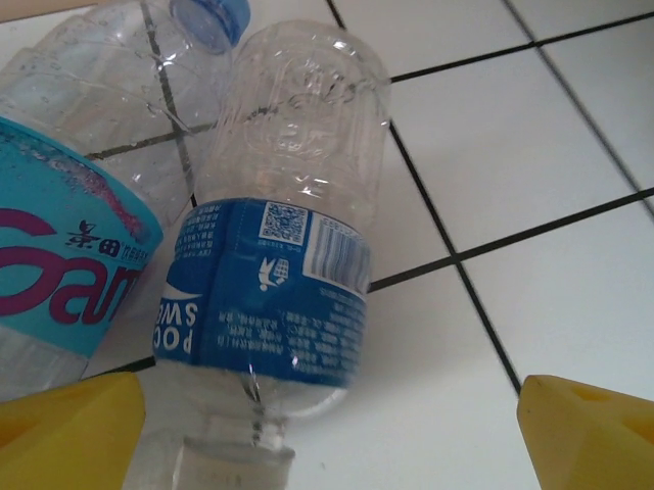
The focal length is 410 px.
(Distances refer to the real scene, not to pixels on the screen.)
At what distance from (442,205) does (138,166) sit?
141mm

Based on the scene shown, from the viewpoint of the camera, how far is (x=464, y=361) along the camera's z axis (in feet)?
0.53

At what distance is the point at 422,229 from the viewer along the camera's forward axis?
0.591 feet

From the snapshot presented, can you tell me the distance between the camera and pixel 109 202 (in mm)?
114

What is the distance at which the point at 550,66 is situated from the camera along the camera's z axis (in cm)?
21.7

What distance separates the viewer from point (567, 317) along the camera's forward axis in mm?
168

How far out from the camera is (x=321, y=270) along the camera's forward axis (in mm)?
109

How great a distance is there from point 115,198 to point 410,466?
0.441 ft

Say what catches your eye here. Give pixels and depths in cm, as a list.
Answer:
- dark blue label [281,286]: 10.3 cm
- white tiled table [572,133]: 20.2 cm
- cyan label [61,265]: 10.6 cm

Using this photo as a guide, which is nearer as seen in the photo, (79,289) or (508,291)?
(79,289)

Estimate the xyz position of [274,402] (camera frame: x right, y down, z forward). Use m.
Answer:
(-0.013, 0.041, 0.106)

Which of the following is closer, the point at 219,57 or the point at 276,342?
the point at 276,342

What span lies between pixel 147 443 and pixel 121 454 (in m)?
0.07

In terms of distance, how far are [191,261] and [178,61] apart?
0.14 metres

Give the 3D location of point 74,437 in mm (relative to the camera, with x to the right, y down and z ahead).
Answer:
(-44, 33, 70)

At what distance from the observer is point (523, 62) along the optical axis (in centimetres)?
21.7

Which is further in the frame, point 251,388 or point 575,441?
point 251,388

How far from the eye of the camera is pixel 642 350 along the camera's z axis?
0.539ft
